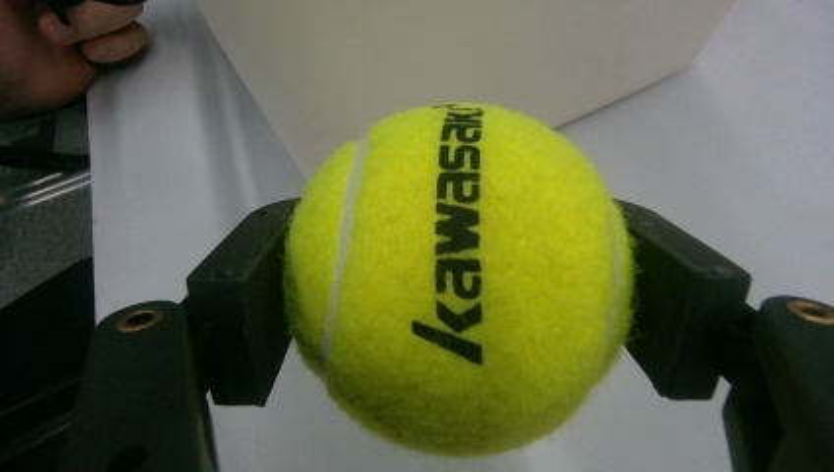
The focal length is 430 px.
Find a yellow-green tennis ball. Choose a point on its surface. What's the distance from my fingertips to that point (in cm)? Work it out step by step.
Where the fingertips would meet: at (450, 260), depth ≈ 11.2 cm
Yellow-green tennis ball: at (459, 260), depth ≈ 6.5 cm
Forward = object depth − fingertip depth = 6.5 − 11.2 = -4.7 cm
Right of the fingertips ≈ -0.2 cm
Down from the fingertips ≈ -0.3 cm
Total distance = √(forward² + right² + down²) = √((-4.7)² + (-0.2)² + (-0.3)²) = 4.7 cm
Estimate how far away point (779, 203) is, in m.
0.21
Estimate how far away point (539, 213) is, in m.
0.07
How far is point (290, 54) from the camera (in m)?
0.13
